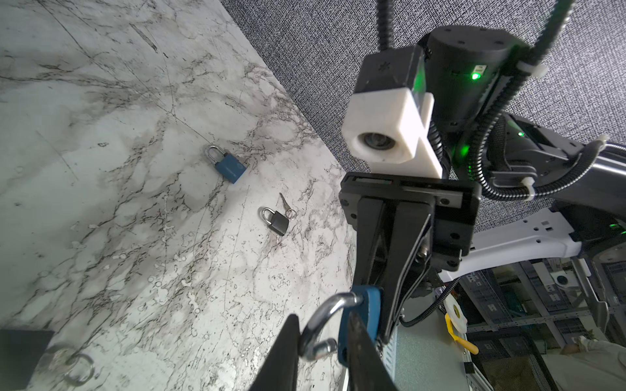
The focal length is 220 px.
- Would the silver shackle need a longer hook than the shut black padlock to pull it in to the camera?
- no
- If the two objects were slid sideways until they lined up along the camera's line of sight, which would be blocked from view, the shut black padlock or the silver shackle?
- the shut black padlock
